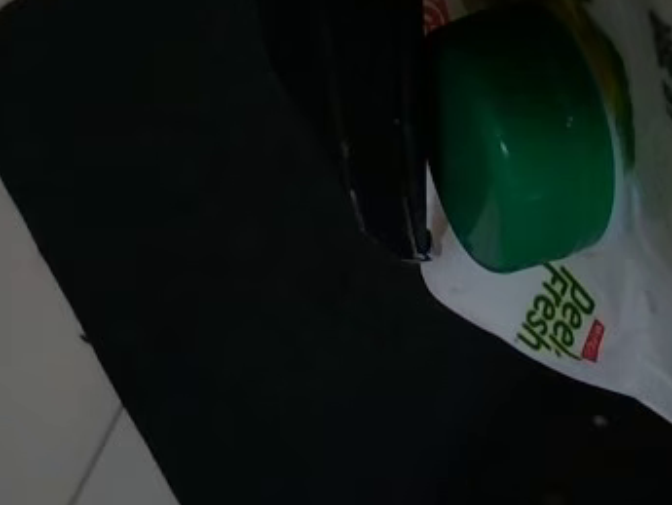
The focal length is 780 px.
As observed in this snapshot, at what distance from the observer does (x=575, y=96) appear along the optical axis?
74mm

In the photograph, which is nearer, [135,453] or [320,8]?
[320,8]

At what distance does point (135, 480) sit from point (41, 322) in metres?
0.175

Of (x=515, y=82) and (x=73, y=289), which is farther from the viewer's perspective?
(x=73, y=289)

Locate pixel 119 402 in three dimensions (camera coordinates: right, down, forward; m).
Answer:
(-0.196, 0.139, 0.730)

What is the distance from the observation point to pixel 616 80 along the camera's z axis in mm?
72

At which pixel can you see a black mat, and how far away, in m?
(314, 441), 0.674 m

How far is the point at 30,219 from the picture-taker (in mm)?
790

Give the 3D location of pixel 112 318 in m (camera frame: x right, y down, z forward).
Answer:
(-0.204, 0.064, 0.747)

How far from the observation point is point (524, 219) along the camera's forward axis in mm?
76

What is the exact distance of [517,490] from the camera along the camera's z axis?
617 millimetres

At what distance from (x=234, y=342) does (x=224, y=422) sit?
0.235ft

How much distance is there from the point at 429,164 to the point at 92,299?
28.00 inches

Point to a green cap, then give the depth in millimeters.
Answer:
[524,137], 72 millimeters

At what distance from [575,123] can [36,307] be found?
76.2 centimetres

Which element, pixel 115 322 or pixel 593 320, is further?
pixel 115 322

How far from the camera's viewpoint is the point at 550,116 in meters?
0.073

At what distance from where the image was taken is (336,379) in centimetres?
67.9

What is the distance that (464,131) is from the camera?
7.7 centimetres

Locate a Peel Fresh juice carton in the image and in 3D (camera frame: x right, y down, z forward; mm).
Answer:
(604, 227), at (29, -3, 81)
